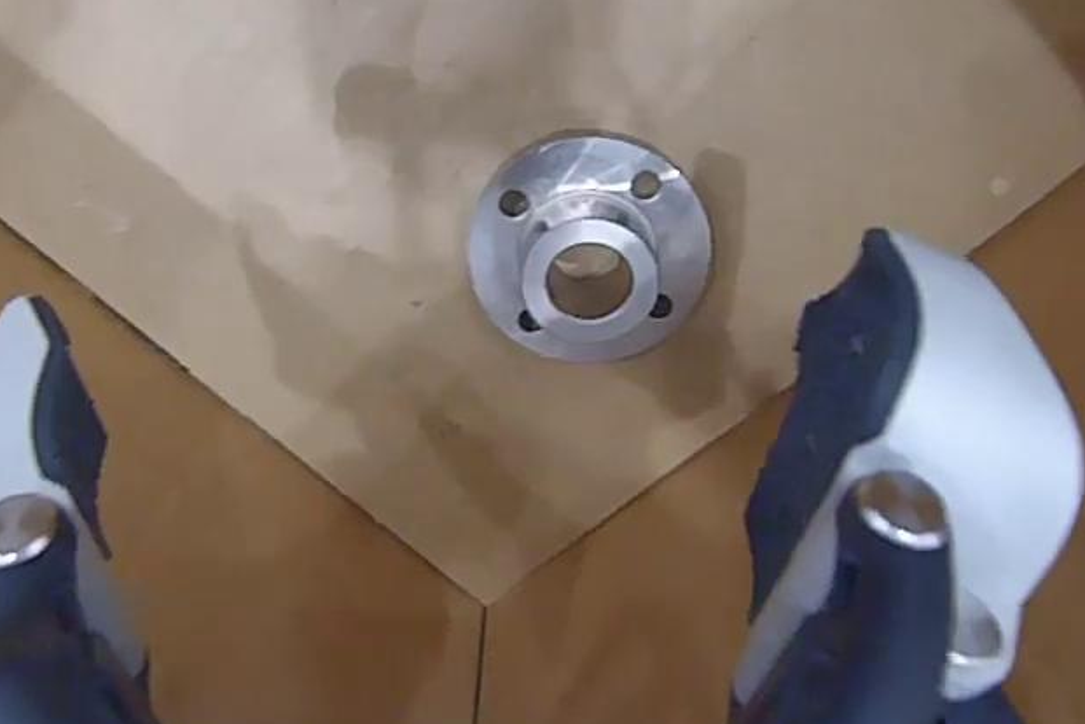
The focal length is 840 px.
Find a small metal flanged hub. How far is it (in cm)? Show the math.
Location: (587, 243)
Edges: (469, 247), (711, 247)
Apparent size = 711 − 469 = 242 px
Real size ≈ 5.6 cm
Distance from the camera = focal length × real size ÷ apparent size = 840 × 5.6 ÷ 242 = 19.4 cm
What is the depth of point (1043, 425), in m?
0.082
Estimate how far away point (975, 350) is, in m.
0.087
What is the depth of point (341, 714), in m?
0.187
